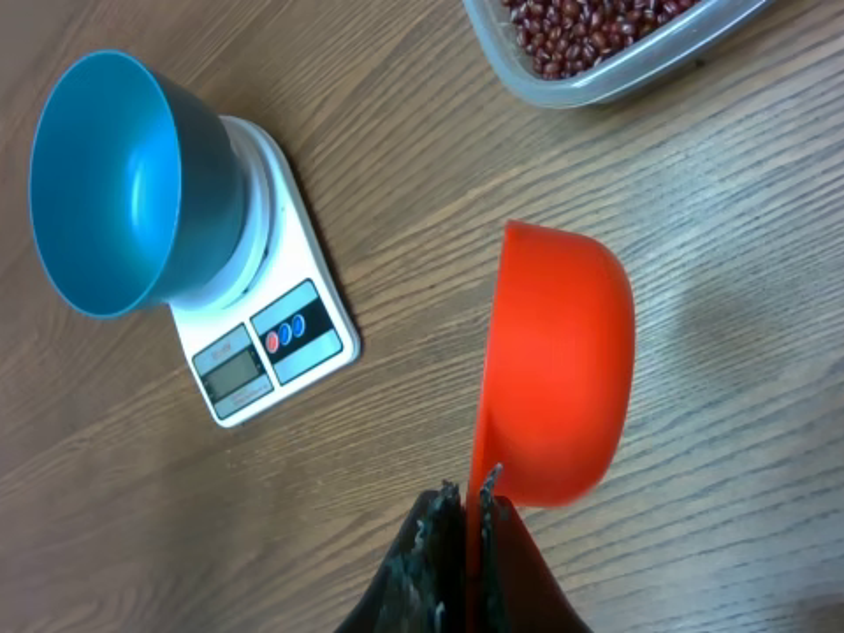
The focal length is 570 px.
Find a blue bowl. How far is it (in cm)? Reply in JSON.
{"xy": [138, 187], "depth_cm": 42.9}
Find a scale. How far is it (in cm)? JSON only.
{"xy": [262, 324], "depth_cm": 40.8}
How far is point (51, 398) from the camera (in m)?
0.582
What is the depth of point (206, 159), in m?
0.337
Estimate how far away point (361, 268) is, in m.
0.392
